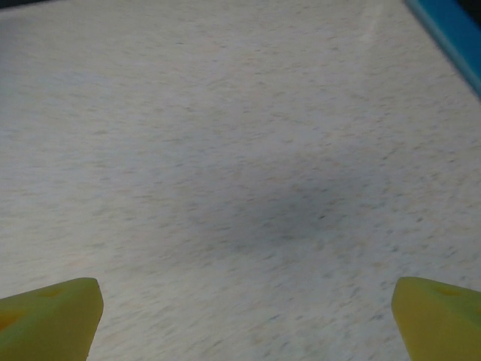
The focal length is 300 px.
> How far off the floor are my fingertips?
0.144 m.
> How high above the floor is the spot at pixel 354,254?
0.000 m.
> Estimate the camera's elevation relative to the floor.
0.242 m.
